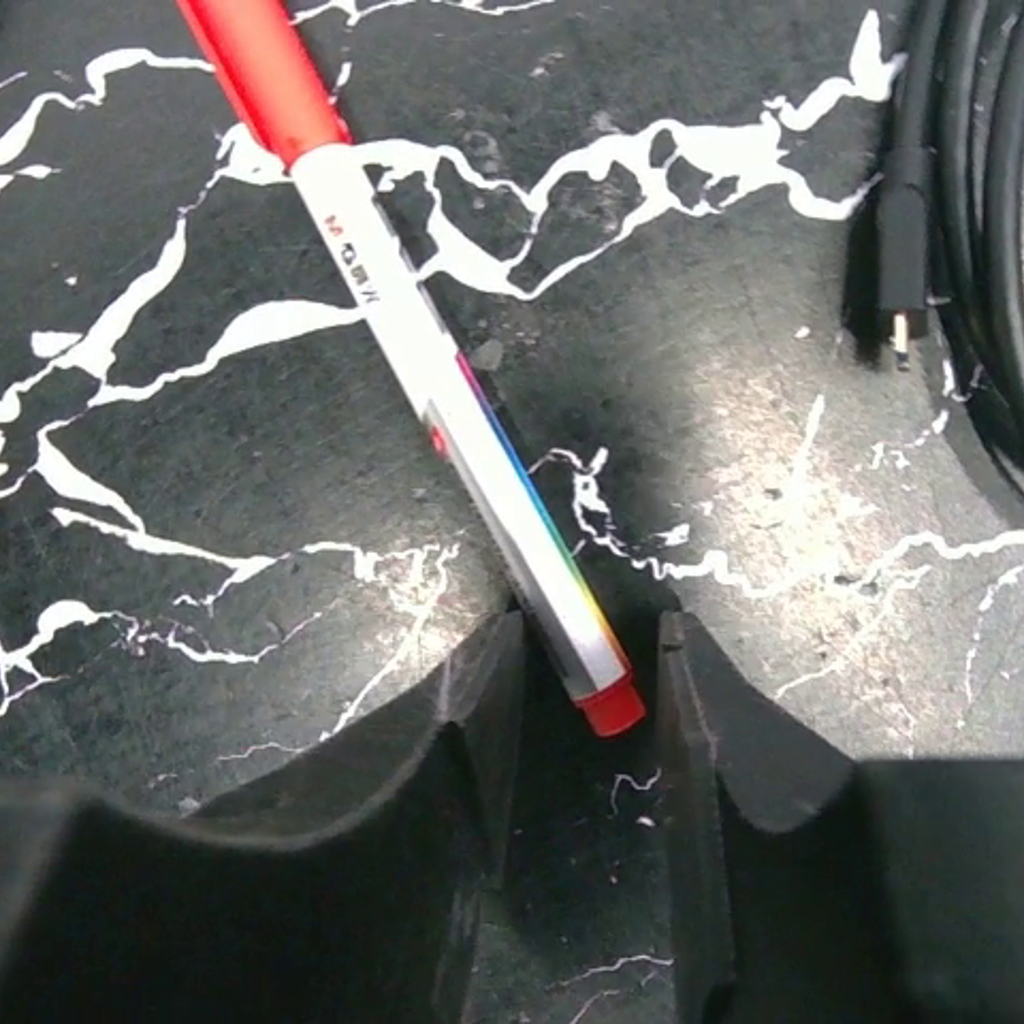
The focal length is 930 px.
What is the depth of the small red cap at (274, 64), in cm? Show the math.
True span ≈ 1.4 cm
Edge pixels: (224, 91), (303, 49)
Apparent span = sqrt((303 - 224)^2 + (91 - 49)^2) = 89 px
Distance = focal length * true span / apparent span = 930 * 1.4 / 89 = 14.6 cm
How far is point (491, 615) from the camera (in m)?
0.153
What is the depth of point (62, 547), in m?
0.151
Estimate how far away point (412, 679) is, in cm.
15.4
